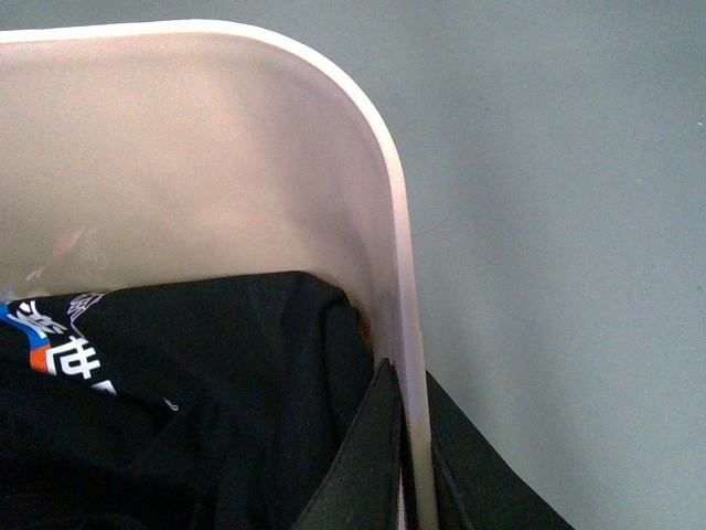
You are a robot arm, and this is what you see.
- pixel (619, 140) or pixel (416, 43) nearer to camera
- Pixel (619, 140).
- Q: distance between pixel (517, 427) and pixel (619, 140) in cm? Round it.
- Just about 26 cm.
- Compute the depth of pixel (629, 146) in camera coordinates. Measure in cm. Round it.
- Somewhere near 37 cm.
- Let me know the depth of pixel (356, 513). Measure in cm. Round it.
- Roughly 6 cm.
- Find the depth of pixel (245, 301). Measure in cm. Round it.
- Its depth is about 24 cm.
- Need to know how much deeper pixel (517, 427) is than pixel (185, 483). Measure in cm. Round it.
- Close to 7 cm.
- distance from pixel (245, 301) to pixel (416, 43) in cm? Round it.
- Close to 34 cm.
